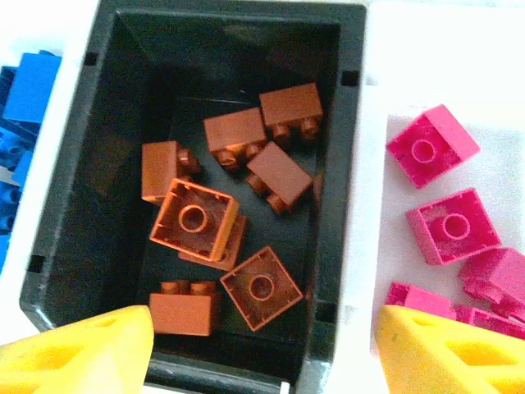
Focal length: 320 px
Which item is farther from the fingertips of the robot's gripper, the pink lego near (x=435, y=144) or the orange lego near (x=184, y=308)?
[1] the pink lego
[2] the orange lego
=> [1]
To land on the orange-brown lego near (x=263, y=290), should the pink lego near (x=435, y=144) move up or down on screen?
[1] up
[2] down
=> [2]
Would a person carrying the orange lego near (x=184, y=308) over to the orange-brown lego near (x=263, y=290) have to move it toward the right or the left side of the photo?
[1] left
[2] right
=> [2]
